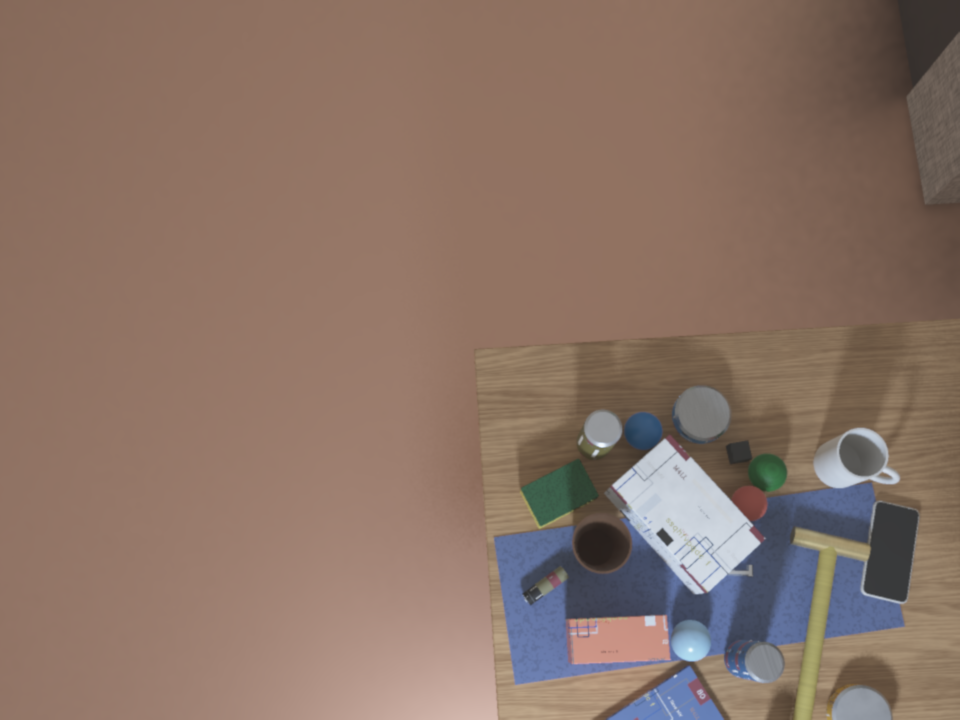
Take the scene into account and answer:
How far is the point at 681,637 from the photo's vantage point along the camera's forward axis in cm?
150.9

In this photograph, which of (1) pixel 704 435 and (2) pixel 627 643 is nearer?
(2) pixel 627 643

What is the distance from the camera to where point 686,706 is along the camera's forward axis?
5.007 feet

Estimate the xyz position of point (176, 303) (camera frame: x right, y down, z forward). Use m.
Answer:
(-0.724, -0.135, 2.558)

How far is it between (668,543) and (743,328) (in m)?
1.158

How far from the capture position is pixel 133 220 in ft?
8.557

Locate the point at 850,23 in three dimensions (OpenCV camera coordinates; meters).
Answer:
(0.945, -0.858, 2.736)

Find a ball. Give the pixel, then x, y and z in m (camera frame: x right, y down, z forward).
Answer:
(643, 430), at (0.240, 0.103, 1.575)

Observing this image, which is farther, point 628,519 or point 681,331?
point 681,331

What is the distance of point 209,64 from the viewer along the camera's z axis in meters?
2.707

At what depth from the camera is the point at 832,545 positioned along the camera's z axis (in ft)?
5.130

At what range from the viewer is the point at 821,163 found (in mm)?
2645

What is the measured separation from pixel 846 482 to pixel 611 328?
3.433 feet

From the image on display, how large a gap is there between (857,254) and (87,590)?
1957mm

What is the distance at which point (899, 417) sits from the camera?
163.7 cm

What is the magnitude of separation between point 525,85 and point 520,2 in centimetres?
23.4

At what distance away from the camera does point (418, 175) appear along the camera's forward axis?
8.650 feet
